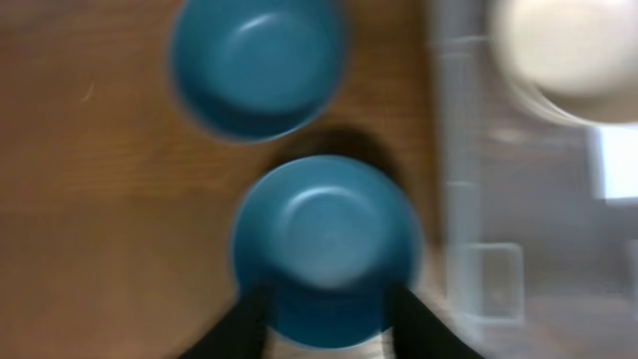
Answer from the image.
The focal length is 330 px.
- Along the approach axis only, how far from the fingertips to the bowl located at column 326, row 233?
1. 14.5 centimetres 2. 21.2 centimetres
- 2
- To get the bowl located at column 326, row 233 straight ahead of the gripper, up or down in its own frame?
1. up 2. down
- 2
